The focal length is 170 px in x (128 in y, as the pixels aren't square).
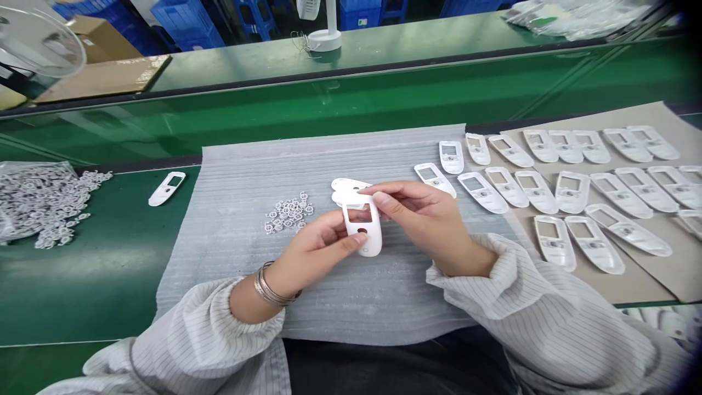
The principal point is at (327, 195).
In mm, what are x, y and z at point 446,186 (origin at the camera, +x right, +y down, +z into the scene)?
(194, -19, 279)

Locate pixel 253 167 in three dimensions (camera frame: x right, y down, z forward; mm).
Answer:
(-145, -71, 333)

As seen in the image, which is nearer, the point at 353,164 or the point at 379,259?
the point at 379,259

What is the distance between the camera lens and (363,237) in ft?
0.574

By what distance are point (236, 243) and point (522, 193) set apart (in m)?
0.463

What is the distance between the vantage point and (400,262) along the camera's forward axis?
0.224 metres

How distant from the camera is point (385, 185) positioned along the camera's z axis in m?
0.170

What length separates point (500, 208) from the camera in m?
0.258

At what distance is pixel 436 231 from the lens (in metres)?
0.153

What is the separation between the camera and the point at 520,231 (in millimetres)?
247

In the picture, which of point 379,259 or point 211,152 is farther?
point 211,152

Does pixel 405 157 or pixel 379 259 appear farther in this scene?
pixel 405 157

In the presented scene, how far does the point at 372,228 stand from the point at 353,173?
0.554 ft

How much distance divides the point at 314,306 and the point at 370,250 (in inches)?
5.35

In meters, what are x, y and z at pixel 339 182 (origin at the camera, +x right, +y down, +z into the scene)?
(0.021, -0.030, 0.294)

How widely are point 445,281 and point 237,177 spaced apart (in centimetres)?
36.5

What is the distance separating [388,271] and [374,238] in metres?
0.089

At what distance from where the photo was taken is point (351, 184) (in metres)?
0.289

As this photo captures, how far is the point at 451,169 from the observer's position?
0.295 m

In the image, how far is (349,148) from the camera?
13.26 inches

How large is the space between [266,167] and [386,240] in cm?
27.1
